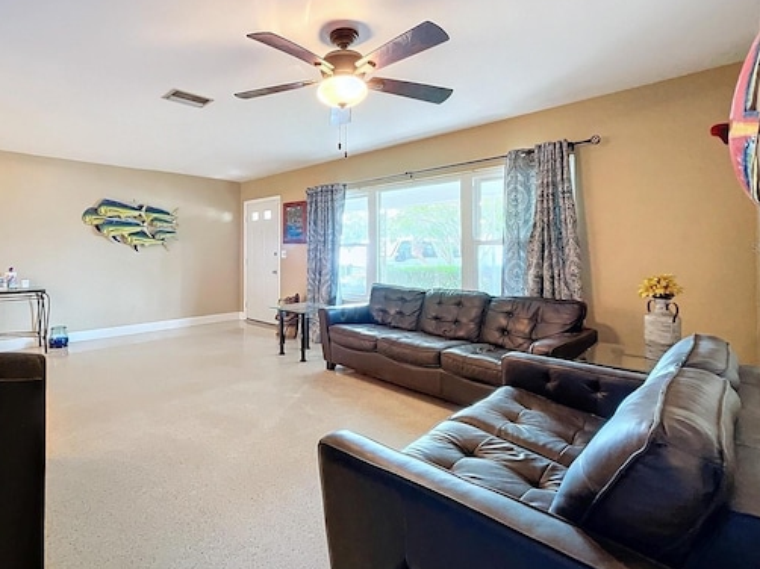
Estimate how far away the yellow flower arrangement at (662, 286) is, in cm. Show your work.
Endpoints: (639, 287), (682, 287)
Actual span: about 29.9 cm
Span in pixels = 682 - 639 = 43 px
Focal length: about 430 px
Distance = focal length * actual span / span in pixels = 430 * 29.9 / 43 = 299.0 cm
